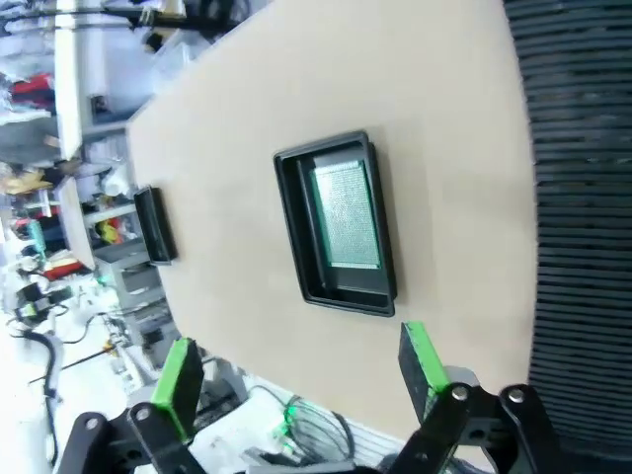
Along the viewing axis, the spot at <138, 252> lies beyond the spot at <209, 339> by 1.522 metres.
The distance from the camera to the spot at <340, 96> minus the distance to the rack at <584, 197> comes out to 0.151 metres.
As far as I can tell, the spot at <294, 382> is 0.586 metres from the camera.
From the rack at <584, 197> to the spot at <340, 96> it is 0.261 metres.
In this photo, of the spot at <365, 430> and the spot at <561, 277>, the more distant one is the spot at <365, 430>.
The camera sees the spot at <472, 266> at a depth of 0.314 metres.
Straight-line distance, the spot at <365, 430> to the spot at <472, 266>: 0.574 metres.
